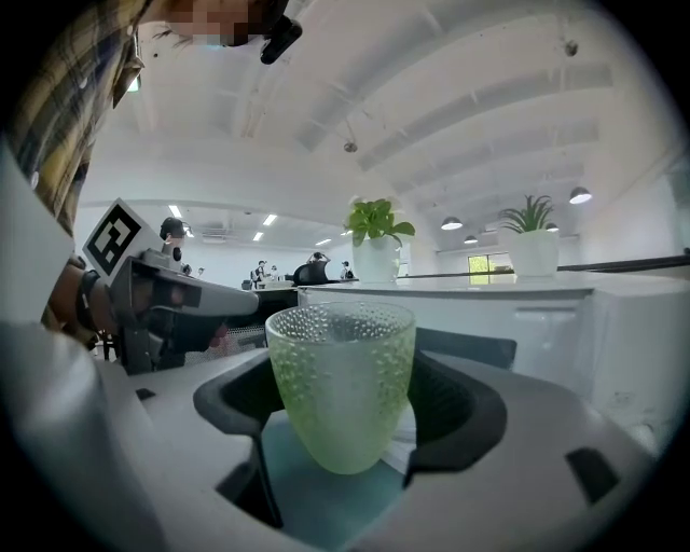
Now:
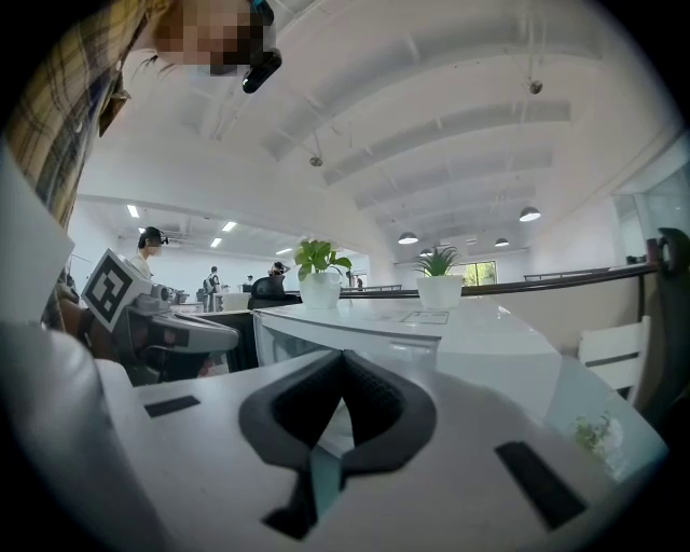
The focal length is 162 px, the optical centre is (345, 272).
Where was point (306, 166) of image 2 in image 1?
[341, 153]
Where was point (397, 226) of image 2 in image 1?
[439, 211]
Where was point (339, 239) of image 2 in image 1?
hidden
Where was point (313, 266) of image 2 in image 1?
[367, 233]
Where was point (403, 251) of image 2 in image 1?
[446, 238]
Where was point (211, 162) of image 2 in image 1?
[246, 158]
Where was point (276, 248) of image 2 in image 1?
[315, 239]
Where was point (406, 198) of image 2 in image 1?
[448, 181]
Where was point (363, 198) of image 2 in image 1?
[402, 183]
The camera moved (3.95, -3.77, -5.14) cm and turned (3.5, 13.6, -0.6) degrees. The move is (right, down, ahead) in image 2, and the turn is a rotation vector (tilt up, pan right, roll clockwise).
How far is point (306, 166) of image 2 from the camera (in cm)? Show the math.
In image 1: (341, 153)
Lens distortion: too large to triangulate
Depth ~ 307.5 cm
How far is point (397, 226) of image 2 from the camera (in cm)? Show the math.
In image 1: (439, 211)
Lens distortion: too large to triangulate
Depth ~ 514.1 cm
